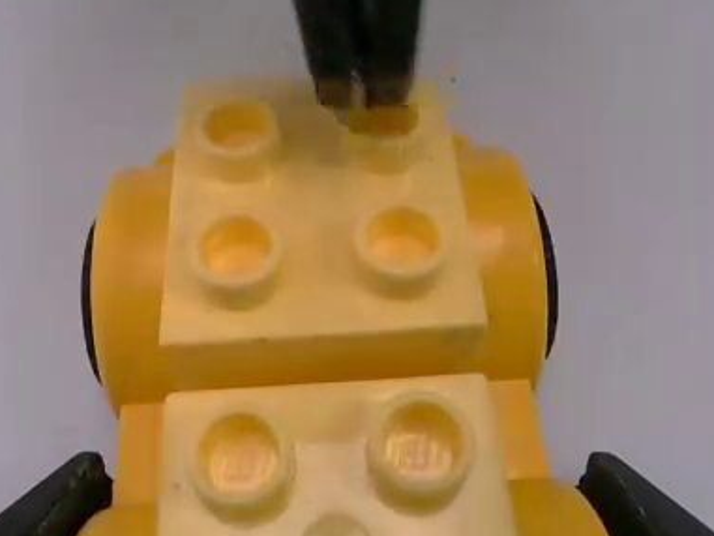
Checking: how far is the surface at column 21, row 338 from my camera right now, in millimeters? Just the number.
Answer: 119
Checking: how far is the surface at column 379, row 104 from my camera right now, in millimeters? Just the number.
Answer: 83
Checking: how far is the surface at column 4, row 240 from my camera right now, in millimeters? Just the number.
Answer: 129
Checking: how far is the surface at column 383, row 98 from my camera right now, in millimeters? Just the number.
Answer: 81
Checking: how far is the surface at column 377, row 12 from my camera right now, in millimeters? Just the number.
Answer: 66
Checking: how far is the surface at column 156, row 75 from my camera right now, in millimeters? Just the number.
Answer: 148
